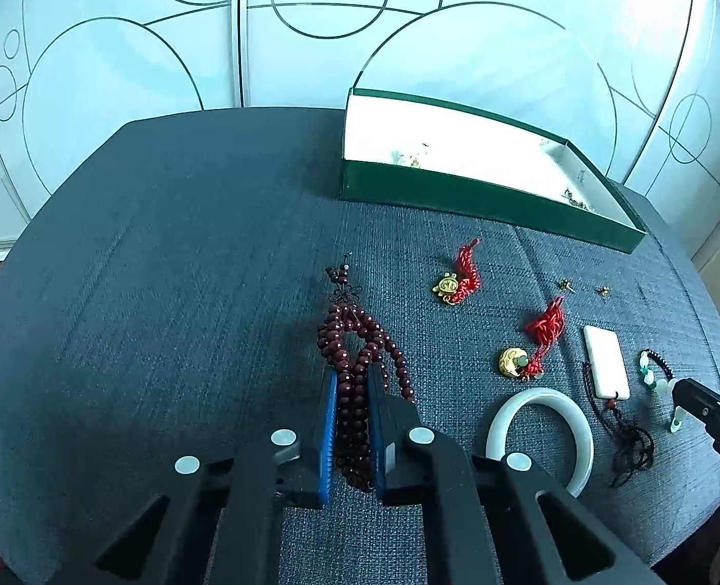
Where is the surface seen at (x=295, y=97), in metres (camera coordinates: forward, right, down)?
(0.379, -0.090, -0.277)

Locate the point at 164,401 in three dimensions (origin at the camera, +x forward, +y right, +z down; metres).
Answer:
(0.125, -0.095, 0.053)

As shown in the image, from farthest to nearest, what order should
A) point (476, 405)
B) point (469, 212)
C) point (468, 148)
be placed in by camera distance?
point (468, 148) → point (469, 212) → point (476, 405)

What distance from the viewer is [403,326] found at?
166 millimetres

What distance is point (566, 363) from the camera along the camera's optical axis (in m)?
0.16

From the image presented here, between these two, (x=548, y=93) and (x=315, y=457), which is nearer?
(x=315, y=457)

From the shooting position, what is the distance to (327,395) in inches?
3.64

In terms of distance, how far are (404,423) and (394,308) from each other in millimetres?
96

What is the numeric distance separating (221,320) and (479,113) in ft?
1.28

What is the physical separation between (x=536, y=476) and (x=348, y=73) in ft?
1.50

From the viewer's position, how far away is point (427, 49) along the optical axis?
321mm

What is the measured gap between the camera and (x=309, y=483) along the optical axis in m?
0.06

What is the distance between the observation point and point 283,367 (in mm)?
146

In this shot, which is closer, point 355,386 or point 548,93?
point 355,386

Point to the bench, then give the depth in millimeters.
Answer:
[169,287], 165 millimeters

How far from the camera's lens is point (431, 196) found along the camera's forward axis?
223 mm

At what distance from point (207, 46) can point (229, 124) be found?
0.16 m

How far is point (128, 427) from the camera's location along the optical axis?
11.3 centimetres
